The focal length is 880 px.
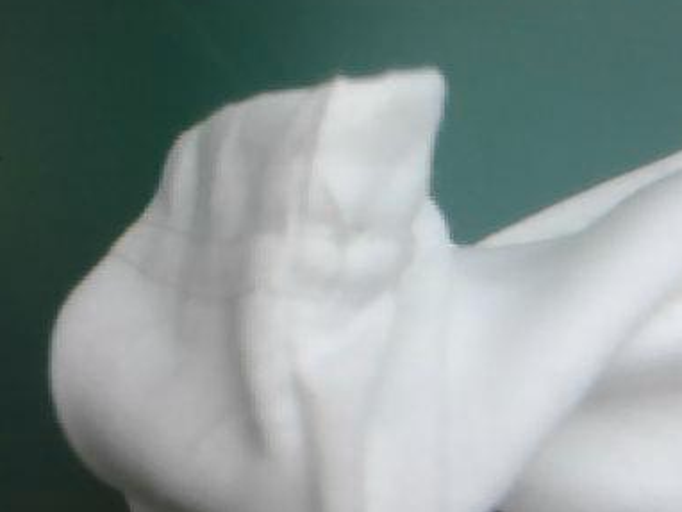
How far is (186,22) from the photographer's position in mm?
208

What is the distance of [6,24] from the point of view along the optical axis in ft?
0.699

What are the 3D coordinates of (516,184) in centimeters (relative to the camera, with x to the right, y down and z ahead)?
(3.8, -1.5, 18.8)

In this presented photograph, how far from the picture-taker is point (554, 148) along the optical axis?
0.190 meters

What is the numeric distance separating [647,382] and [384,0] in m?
0.105

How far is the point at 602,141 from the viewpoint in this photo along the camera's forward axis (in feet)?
0.622

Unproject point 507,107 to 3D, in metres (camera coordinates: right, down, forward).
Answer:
(0.037, -0.033, 0.194)

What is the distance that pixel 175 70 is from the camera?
20.4cm

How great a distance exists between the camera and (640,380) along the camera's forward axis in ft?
0.519

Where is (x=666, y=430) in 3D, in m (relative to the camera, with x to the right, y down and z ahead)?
(0.058, 0.031, 0.156)

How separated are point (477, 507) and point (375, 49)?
13.3 centimetres

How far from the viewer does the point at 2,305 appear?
19.2cm

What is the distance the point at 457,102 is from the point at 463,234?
31 mm

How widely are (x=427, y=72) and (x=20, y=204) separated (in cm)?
9.4

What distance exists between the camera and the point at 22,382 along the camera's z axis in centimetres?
18.7

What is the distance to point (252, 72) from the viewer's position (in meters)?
0.202

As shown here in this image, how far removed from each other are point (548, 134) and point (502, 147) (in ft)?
0.034
